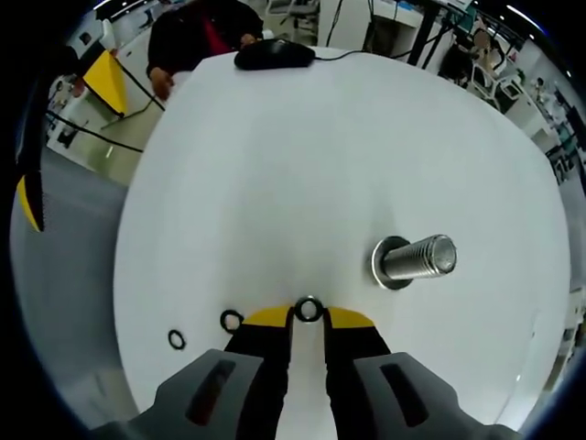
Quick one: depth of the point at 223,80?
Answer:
0.191 m
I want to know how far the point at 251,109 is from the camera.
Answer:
0.171 m
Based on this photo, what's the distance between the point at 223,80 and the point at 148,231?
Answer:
0.209 m
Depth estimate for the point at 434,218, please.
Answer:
0.138 m
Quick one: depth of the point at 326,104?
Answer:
0.171 m
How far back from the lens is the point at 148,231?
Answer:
0.137 m
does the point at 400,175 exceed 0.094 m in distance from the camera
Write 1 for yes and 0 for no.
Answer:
1
